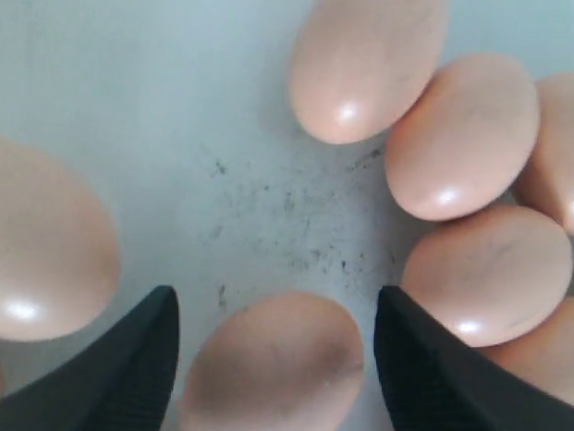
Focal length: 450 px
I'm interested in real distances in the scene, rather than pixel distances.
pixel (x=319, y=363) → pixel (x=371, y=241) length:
7.0 cm
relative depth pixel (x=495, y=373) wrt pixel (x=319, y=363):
-3.3 cm
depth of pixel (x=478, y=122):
13.3 cm
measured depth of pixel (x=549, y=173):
15.0 cm
